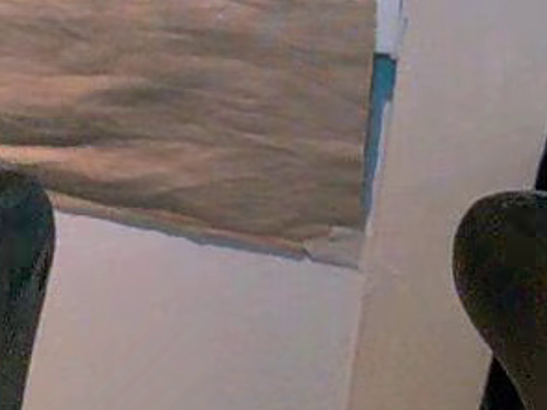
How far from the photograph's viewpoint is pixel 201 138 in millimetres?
520

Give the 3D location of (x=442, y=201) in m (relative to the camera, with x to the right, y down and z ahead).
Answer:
(0.108, -0.003, 0.494)

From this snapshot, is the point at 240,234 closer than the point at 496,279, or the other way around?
the point at 496,279

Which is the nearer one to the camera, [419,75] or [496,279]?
[496,279]

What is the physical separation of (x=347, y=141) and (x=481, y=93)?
8.7 centimetres

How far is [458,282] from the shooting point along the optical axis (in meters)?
0.11

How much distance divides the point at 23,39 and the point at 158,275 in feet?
0.69

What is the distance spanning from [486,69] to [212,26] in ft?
0.56

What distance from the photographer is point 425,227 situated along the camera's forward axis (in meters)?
0.51

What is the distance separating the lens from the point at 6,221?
84mm

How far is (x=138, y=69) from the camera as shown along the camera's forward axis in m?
0.51

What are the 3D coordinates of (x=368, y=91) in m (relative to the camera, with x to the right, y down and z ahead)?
(0.058, -0.070, 0.470)

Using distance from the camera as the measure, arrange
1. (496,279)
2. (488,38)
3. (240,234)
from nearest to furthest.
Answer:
1. (496,279)
2. (488,38)
3. (240,234)

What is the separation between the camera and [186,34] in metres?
0.48

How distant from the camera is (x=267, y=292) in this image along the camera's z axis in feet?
1.90

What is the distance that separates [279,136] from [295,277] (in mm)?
118

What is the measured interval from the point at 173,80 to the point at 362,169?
0.14 m

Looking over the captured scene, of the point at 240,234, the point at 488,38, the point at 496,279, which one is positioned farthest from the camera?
the point at 240,234

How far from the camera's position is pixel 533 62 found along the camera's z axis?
44.0 cm

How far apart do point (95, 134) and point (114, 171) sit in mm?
32

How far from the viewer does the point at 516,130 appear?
1.512ft

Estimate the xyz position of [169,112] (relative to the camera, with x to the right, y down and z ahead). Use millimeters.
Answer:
(-73, -64, 516)
